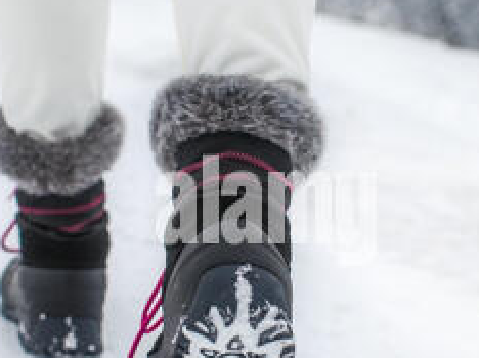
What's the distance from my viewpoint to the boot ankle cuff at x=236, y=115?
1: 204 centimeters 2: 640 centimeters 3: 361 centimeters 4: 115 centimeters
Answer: 4
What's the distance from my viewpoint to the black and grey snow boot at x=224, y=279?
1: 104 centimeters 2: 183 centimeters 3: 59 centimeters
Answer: 1
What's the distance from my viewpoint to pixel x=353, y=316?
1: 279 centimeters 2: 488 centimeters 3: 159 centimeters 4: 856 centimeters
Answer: 3
